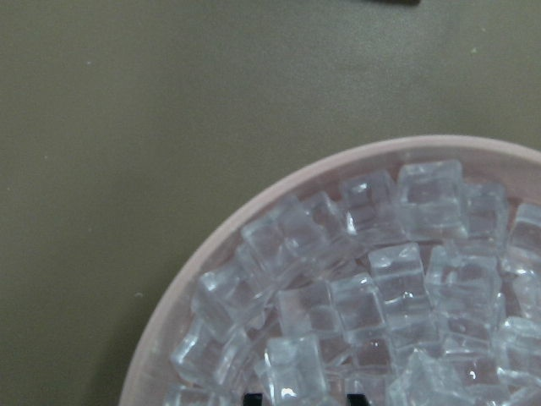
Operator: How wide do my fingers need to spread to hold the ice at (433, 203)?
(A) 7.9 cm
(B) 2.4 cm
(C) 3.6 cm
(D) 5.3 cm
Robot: (B)
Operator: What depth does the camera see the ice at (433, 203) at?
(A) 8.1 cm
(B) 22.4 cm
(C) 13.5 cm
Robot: (C)
